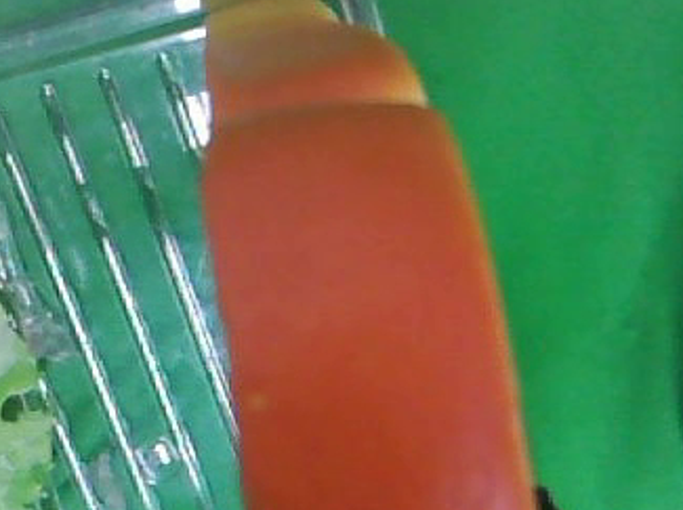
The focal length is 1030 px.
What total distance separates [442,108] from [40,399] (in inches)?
3.87

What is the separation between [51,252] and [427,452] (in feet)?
0.493

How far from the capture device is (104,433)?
0.213 m

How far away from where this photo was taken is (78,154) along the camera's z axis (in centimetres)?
19.8

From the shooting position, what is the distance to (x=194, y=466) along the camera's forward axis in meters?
0.215

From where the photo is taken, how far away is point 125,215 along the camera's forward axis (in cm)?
20.1

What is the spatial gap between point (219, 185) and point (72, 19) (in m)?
0.131

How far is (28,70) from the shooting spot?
194 millimetres

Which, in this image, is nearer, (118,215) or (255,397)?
(255,397)

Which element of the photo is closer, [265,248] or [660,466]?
[265,248]

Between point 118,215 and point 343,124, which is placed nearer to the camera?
point 343,124

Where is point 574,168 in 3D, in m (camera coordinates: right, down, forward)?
(0.044, -0.016, 0.195)

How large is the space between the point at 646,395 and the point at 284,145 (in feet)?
0.508

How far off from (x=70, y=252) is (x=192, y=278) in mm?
23

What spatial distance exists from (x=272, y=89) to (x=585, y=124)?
122 millimetres

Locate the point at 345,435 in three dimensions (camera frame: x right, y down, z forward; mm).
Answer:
(0, 12, 66)

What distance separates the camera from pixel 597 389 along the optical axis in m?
0.207

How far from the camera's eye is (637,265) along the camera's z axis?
0.200 metres

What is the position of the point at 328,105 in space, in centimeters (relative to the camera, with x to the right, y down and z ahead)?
(-0.1, -1.1, 7.8)

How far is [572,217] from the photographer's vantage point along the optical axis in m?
0.198

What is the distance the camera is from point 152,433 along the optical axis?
0.698 feet
